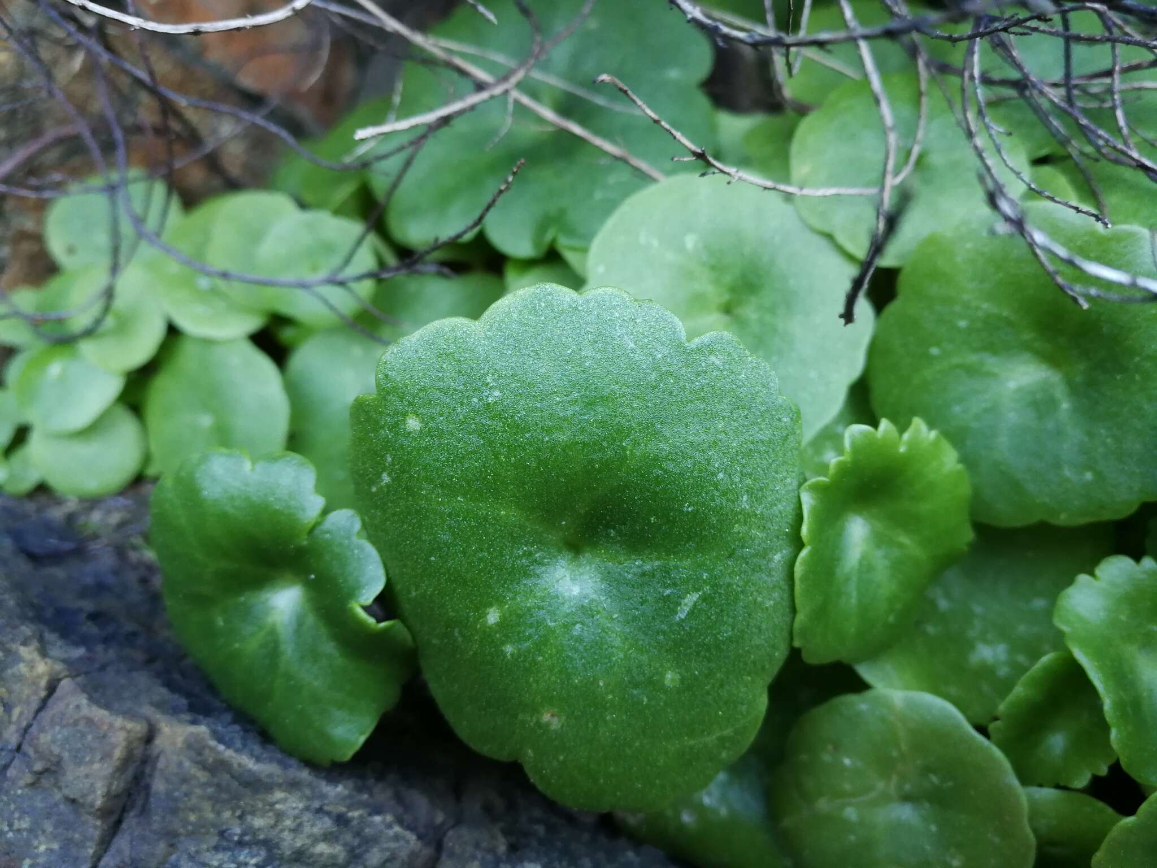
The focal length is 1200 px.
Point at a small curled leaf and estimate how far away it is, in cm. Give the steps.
Position in the image: (278, 599)
Endpoints: (192, 459), (364, 741)
Size in pixels = sqrt((364 - 192)^2 + (741 - 459)^2) = 330 px
Physical size ≈ 3.0 cm
Depth = focal length * physical size / size in pixels = 1200 * 3.0 / 330 = 10.9 cm
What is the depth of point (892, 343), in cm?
11.9
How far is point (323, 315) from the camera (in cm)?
13.2
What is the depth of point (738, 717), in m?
0.10
